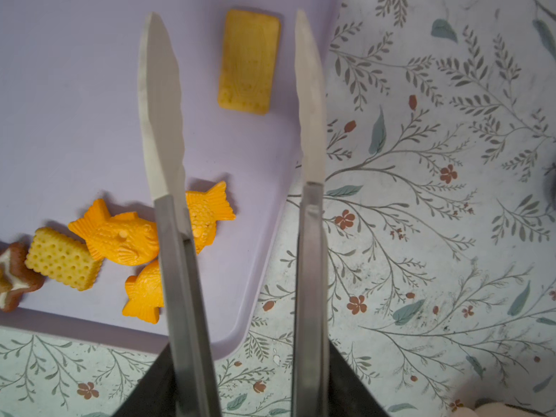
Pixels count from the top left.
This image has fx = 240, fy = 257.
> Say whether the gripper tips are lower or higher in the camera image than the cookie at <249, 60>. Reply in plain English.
The gripper tips are lower in the camera image.
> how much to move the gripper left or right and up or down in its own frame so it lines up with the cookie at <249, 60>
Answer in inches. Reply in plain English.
You'd move 0.1 inches left and 3.9 inches up.
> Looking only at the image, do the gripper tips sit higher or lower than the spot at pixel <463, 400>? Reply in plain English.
In the image, the gripper tips appear higher than the spot at pixel <463, 400>.
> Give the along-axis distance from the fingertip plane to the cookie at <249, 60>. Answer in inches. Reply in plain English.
Around 4.8 inches to go.
